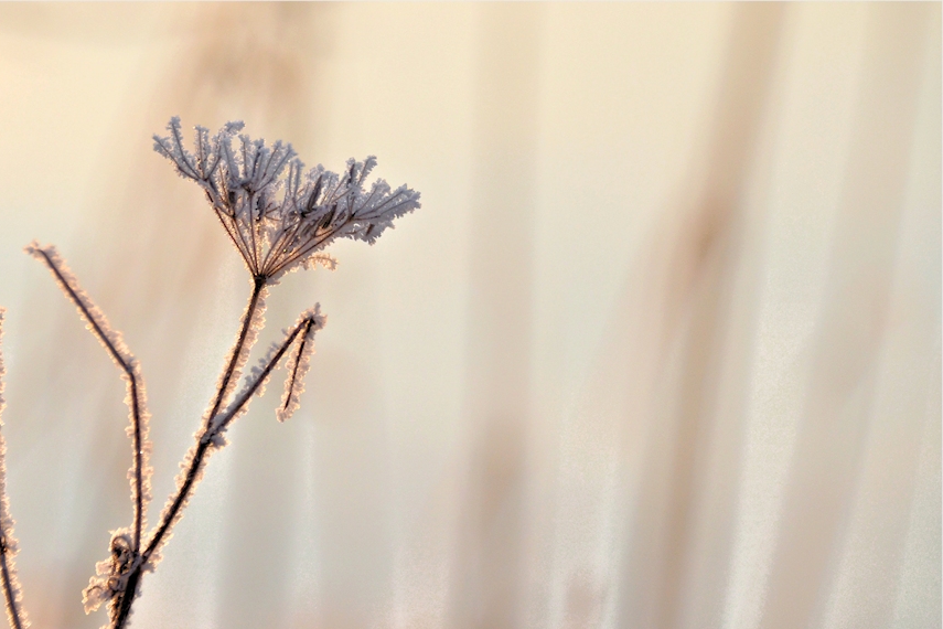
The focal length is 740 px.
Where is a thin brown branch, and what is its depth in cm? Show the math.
Position in the image: (128, 375)
Endpoints: (51, 245), (137, 552)
Size in the image = √((137 - 51)² + (552 - 245)²) = 319 px
Physical size ≈ 7.0 cm
Depth = focal length · physical size / size in the image = 740 · 7.0 / 319 = 16.2 cm
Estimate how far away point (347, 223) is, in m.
0.19
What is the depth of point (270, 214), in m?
0.19
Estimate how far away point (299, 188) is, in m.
0.19
